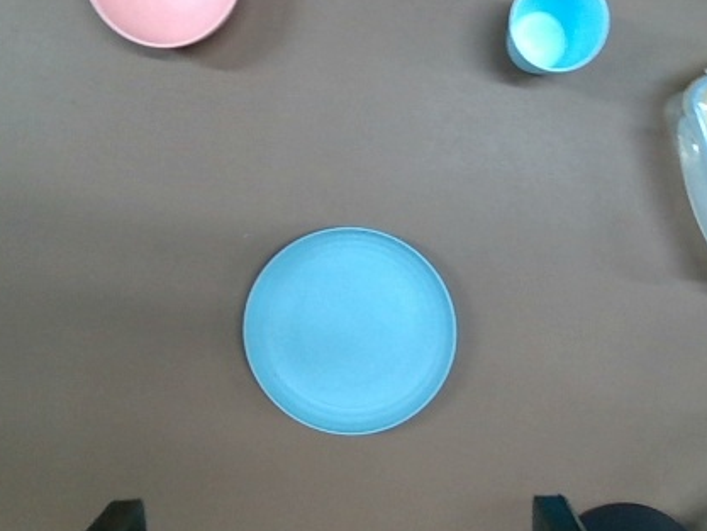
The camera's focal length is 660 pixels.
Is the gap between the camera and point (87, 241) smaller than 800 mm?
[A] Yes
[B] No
A
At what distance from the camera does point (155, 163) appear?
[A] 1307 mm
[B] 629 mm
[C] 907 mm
B
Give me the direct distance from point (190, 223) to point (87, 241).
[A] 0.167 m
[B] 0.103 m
B
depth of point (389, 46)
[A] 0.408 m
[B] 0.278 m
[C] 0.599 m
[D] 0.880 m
C
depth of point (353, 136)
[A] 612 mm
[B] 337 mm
A
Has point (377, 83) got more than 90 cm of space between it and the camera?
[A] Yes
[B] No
B
